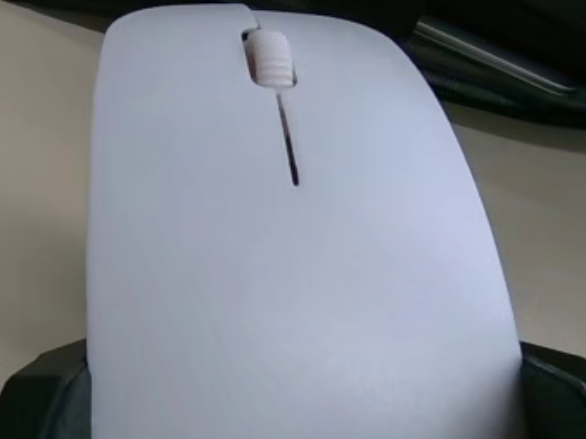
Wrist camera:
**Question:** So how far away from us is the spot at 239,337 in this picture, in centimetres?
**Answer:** roughly 7.4 cm

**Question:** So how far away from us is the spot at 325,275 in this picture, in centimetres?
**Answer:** roughly 7.9 cm

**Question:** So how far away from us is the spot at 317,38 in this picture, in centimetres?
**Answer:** roughly 11.1 cm

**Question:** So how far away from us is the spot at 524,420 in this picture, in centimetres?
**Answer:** roughly 8.0 cm

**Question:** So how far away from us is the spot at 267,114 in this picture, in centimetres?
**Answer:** roughly 9.4 cm

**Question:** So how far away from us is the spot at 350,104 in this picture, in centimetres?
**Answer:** roughly 9.9 cm

